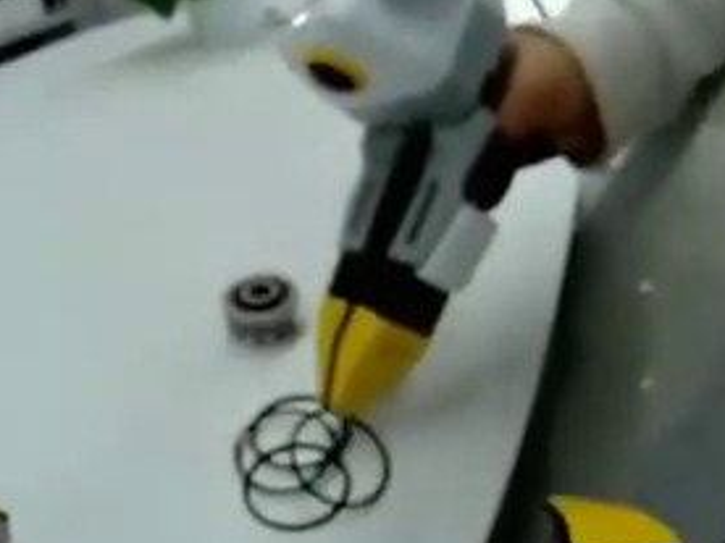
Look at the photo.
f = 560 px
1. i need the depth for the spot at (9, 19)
approximately 210.3 centimeters
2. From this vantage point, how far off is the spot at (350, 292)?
approximately 23.8 centimeters
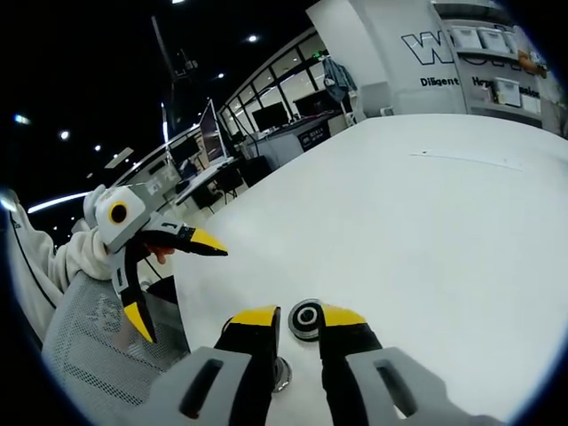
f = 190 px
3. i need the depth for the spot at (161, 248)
approximately 22.5 centimeters
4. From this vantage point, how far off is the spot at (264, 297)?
approximately 22.1 centimeters
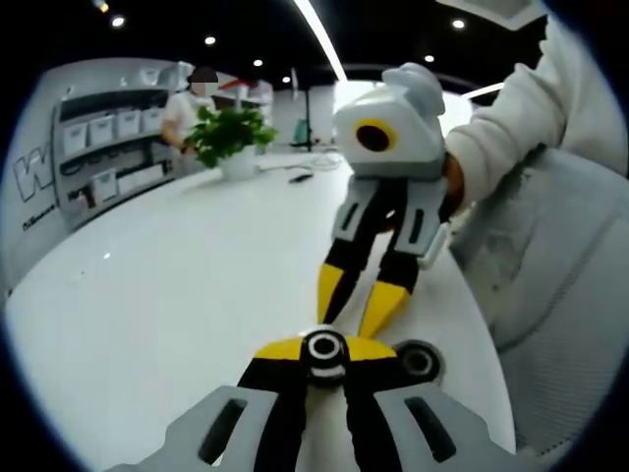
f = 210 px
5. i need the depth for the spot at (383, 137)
approximately 11.9 centimeters
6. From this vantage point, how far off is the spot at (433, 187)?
approximately 13.3 centimeters
